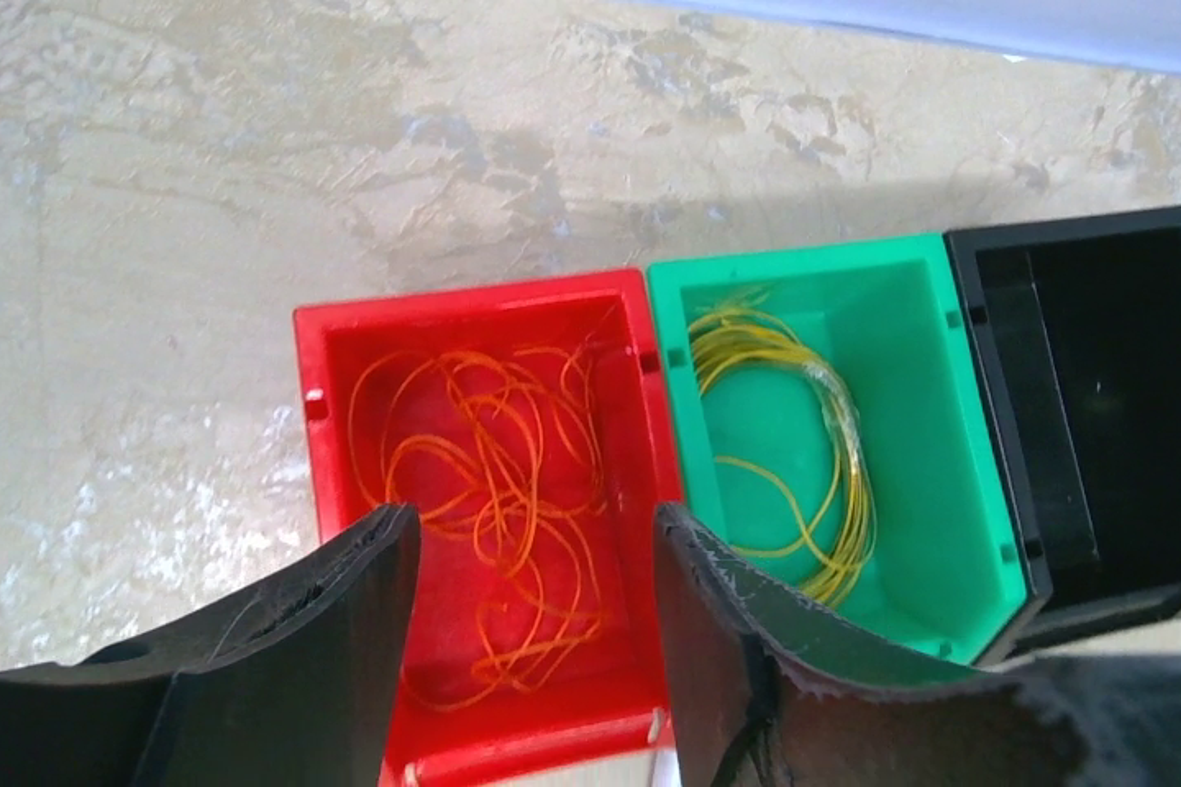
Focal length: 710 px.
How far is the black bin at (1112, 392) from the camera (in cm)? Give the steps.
Physical span ≈ 18.0 cm
Edges: (1091, 216), (1124, 627)
Span in the image = √((1124 − 1091)² + (627 − 216)²) = 412 px
Depth = focal length × physical span / span in the image = 710 × 18.0 / 412 = 31.0 cm
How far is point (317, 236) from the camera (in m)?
0.311
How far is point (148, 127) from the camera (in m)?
0.306
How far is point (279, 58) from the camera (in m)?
0.319
